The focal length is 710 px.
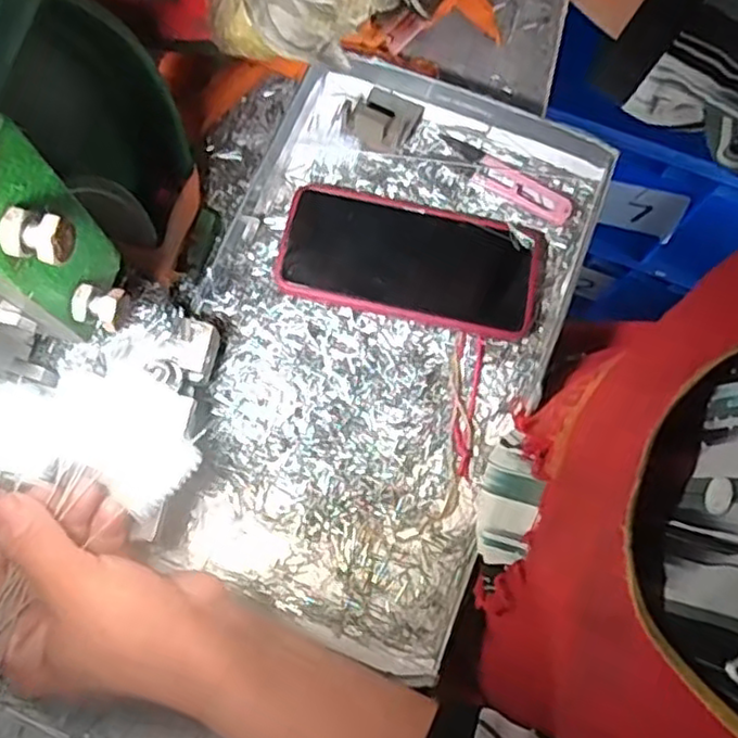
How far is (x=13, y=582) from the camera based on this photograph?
1.001 ft

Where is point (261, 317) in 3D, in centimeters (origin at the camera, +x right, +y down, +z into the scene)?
(-6.6, -3.2, 43.3)

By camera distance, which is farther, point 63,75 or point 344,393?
point 344,393

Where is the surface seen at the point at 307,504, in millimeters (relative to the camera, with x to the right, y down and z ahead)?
(-36, 80, 421)

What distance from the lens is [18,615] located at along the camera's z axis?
296 mm

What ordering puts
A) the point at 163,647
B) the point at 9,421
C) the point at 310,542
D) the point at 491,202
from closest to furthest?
the point at 163,647 → the point at 9,421 → the point at 310,542 → the point at 491,202

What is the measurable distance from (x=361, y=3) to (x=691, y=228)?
688mm

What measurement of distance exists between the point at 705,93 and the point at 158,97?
0.274 metres

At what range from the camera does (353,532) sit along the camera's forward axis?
1.375ft

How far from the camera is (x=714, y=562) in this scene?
0.743ft

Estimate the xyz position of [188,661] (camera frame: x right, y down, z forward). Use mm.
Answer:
(-73, 118, 286)

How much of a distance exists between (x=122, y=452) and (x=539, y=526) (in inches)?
8.31

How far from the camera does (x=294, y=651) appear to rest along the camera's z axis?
31.0cm

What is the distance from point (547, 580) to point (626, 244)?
703 millimetres

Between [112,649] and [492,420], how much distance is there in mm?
253

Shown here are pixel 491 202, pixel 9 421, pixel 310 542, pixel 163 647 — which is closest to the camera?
pixel 163 647

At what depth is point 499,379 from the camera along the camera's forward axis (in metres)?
0.448

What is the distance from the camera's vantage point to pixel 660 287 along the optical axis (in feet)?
3.172

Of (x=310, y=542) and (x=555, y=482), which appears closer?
(x=555, y=482)

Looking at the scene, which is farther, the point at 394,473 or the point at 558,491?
the point at 394,473

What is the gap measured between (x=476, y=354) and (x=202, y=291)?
6.89 inches

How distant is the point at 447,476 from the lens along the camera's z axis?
431mm

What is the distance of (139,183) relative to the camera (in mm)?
435
